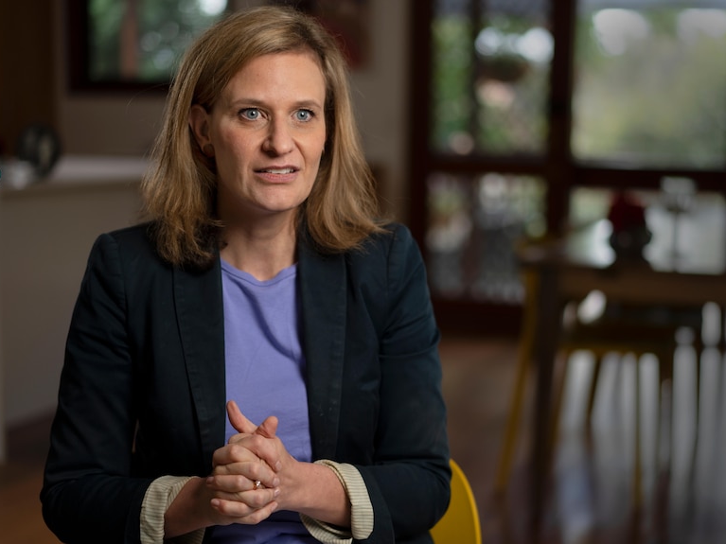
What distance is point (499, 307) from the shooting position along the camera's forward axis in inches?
462

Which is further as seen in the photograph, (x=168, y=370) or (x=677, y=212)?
(x=677, y=212)

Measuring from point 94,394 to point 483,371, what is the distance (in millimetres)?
7273

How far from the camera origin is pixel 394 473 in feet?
9.15

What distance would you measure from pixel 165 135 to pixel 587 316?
437 centimetres

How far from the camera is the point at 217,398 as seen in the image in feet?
9.03

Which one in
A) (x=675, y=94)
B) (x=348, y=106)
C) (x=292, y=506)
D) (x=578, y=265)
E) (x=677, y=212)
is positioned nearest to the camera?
(x=292, y=506)

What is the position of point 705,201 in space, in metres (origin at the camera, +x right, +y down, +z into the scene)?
(1.76, -0.37, 10.93)

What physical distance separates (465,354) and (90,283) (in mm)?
7855

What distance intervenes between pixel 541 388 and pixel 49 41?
7.91m

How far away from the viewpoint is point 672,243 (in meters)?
6.63

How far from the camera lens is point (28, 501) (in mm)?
6455

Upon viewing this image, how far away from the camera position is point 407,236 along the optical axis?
311cm

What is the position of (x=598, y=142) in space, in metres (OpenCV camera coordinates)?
(1.27, -0.70, 11.45)

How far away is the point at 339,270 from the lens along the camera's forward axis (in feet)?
9.77

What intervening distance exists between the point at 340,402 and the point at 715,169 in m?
8.26

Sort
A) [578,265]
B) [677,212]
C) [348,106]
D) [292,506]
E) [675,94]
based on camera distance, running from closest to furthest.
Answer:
1. [292,506]
2. [348,106]
3. [578,265]
4. [677,212]
5. [675,94]

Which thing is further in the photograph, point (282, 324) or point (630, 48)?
point (630, 48)

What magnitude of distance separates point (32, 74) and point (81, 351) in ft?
34.9

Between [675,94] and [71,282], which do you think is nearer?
[71,282]

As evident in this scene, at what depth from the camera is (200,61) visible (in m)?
2.78

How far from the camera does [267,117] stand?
277cm

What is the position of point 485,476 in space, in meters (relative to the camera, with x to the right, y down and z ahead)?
(0.41, 0.68, 7.04)
